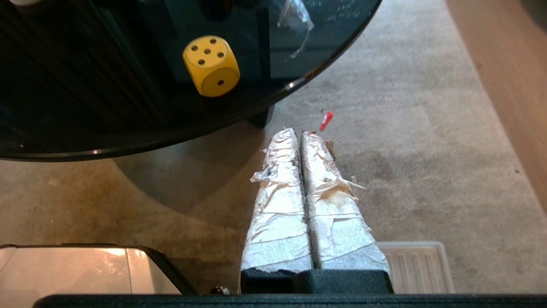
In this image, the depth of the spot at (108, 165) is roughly 78.1 cm.
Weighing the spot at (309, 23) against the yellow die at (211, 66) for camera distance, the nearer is the yellow die at (211, 66).
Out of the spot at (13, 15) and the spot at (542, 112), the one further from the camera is the spot at (542, 112).
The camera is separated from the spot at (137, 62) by 35.7 cm.
